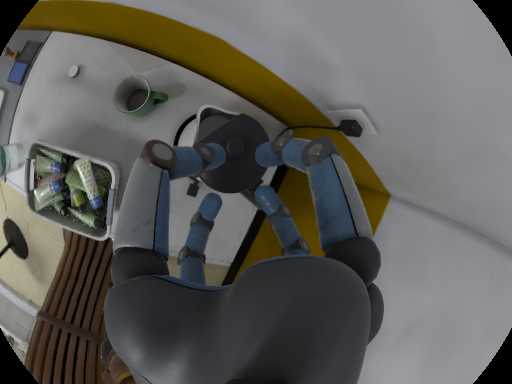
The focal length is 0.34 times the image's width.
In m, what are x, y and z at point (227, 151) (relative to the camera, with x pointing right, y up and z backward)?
(-0.035, 0.050, -0.210)

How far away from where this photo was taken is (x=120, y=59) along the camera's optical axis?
0.816 ft

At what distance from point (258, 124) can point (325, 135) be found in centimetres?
29.8

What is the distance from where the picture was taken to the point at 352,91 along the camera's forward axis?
0.704 feet

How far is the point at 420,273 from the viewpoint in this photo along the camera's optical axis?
1.347ft

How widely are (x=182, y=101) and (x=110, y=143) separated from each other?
20.9cm

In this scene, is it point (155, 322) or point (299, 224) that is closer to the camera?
point (155, 322)

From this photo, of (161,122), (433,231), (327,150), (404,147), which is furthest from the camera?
(433,231)

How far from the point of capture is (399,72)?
0.121 metres

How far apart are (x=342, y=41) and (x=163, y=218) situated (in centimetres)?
24.0

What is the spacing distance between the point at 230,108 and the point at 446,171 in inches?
21.37

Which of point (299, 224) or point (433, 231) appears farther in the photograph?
point (299, 224)

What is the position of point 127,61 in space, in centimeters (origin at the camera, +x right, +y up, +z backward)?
(-31.8, 32.3, -26.1)

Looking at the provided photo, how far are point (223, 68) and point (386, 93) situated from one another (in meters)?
0.322

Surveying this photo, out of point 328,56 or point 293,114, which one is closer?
point 328,56

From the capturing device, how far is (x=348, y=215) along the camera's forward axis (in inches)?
2.32

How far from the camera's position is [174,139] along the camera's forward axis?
1.193 feet

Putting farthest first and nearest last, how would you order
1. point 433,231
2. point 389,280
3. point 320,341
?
1. point 389,280
2. point 433,231
3. point 320,341

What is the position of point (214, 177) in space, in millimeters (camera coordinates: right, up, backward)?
(-56, 20, -232)

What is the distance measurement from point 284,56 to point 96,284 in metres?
1.119

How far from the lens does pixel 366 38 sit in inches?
4.21

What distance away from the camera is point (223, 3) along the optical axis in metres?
0.125

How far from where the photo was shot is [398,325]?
1.255ft
